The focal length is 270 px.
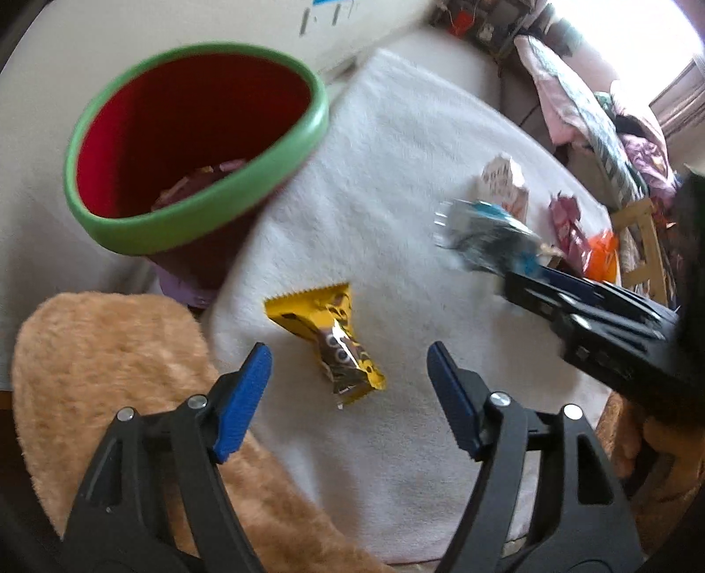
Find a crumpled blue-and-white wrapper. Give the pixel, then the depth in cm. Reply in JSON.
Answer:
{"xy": [485, 229], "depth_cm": 14.9}

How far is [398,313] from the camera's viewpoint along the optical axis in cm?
17.9

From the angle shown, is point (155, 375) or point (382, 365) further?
point (382, 365)

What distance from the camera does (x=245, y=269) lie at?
0.15 meters

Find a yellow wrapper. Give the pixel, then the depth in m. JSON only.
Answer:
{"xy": [331, 340], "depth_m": 0.128}

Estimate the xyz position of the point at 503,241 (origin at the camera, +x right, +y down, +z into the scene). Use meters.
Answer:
(0.092, -0.022, 0.145)

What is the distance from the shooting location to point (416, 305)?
184 millimetres

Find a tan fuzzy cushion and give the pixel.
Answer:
(110,353)

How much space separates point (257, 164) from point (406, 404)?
17.6 cm

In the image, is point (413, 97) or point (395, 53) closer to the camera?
point (413, 97)

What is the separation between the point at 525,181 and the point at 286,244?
0.967 ft

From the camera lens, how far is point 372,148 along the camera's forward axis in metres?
0.21

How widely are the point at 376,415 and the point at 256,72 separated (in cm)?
33.2

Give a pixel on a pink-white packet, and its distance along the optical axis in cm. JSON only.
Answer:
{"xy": [502, 181], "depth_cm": 20.7}

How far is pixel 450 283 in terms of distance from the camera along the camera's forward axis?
7.75 inches

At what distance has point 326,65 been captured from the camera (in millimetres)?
731

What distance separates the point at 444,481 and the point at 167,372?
196mm

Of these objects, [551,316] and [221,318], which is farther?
[221,318]

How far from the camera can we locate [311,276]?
0.17 m

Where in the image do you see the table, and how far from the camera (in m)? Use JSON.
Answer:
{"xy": [397, 132], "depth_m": 0.229}

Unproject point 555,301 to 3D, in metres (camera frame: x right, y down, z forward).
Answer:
(0.105, 0.012, 0.109)

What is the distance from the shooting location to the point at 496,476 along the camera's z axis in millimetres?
42

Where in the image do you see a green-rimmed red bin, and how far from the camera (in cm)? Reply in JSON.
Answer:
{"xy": [212, 199], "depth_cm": 13.1}
